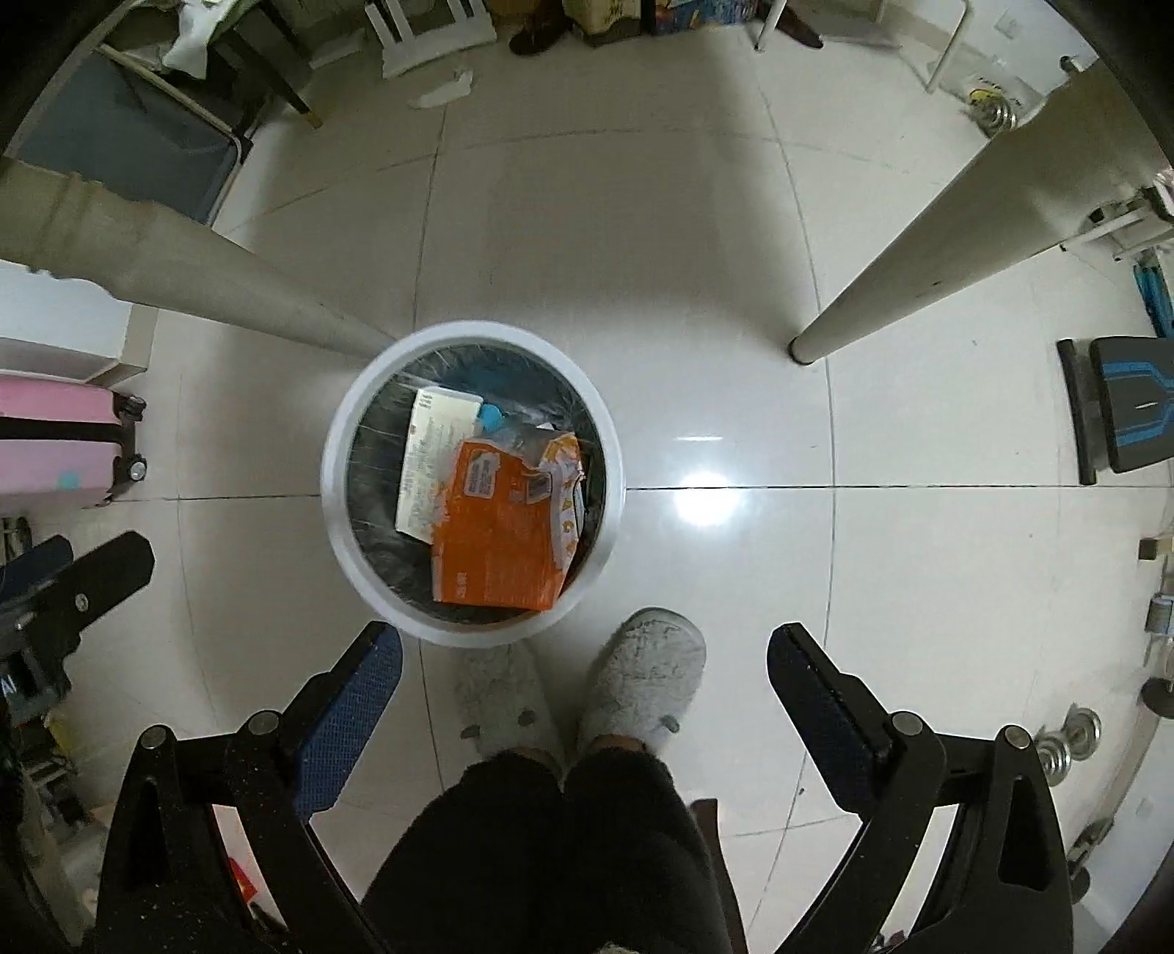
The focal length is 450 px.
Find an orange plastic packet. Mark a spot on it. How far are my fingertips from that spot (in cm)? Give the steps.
Where the fingertips would meet: at (583, 622), depth: about 12.9 cm
Orange plastic packet: at (507, 528), depth: about 30.9 cm
Ahead = object depth - fingertip depth = 30.9 - 12.9 = 18.0 cm
Right of the fingertips: about -5.1 cm
Down from the fingertips: about -1.6 cm
Total distance = sqrt(ahead^2 + right^2 + down^2) = sqrt(18.0^2 + (-5.1)^2 + (-1.6)^2) = 18.8 cm
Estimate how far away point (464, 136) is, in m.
0.554
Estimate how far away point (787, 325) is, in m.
0.526
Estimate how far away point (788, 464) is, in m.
0.533
